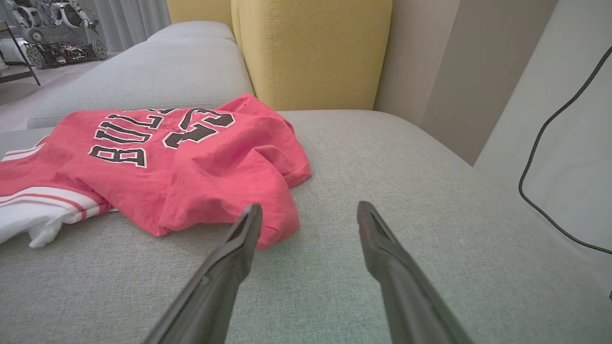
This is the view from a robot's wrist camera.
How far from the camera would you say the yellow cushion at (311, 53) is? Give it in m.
0.53 m
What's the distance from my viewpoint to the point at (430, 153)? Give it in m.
0.36 m
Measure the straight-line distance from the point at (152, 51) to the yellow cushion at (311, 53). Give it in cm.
78 cm
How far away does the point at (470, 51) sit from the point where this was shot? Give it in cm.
46 cm
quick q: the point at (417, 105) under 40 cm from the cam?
no
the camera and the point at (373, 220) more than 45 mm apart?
yes
